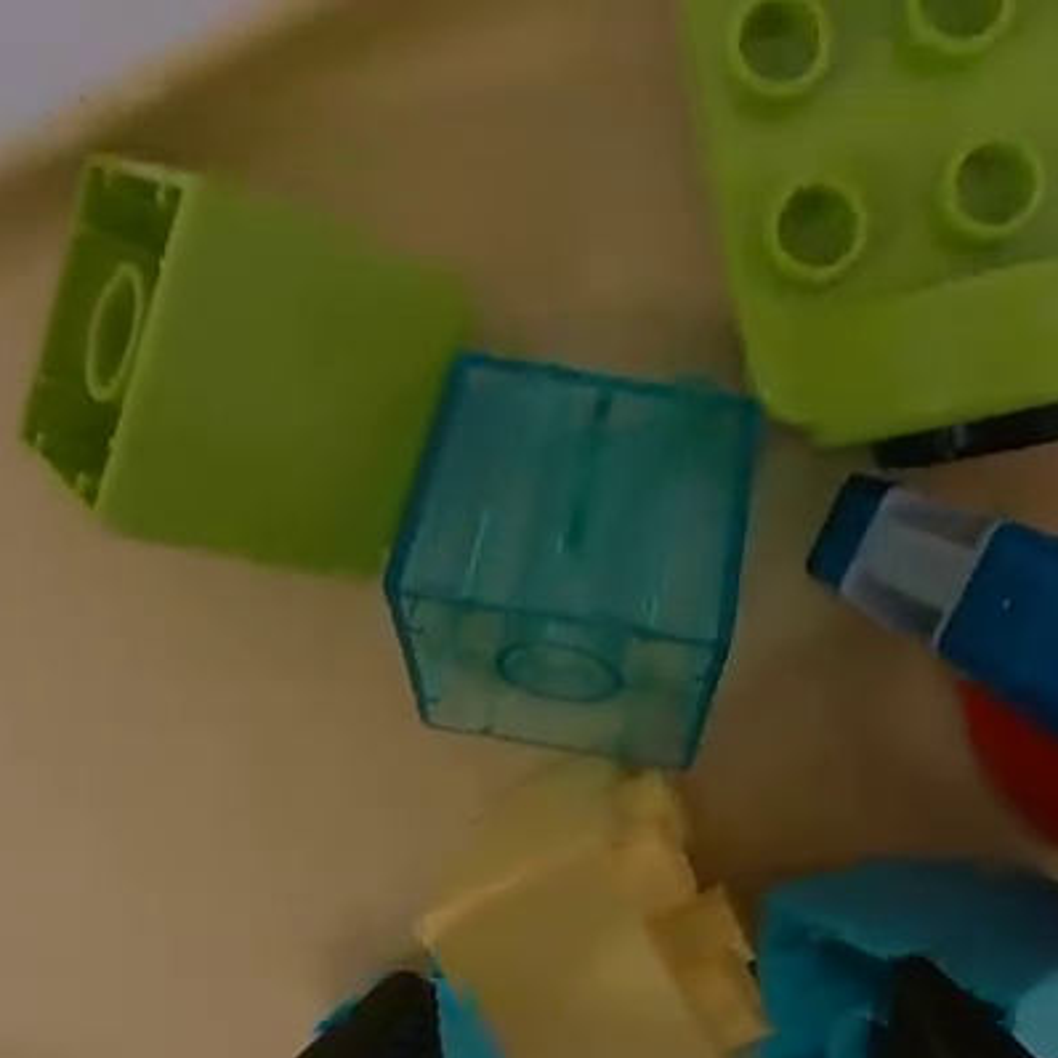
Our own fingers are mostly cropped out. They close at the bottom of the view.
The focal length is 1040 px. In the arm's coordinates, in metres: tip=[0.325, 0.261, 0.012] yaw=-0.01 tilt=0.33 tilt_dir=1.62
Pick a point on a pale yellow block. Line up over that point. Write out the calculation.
Pale yellow block: pixel (604, 1051)
Where the gripper would land: (661, 994)
Offset right in the image ~ -0.005 m
Offset up in the image ~ -0.006 m
Image right, in the arm's axes = (cos(yaw), sin(yaw)) = (cos(-0.01), sin(-0.01)) = (1.000, -0.010)
Image up, in the arm's axes = (-sin(yaw), cos(yaw)) = (0.010, 1.000)
Move = offset right * image right + offset up * image up = -0.005 * (1.000, -0.010) + (-0.006) * (0.010, 1.000) = (-0.005, -0.006) m
Goal = tip + move = (0.325, 0.261) + (-0.005, -0.006) = (0.320, 0.255) m
Length of the move = sqrt((-0.005)**2 + (-0.006)**2) = 0.008 m
Already lined up (within 0.02 m)? 0.008 < 0.02, so yes
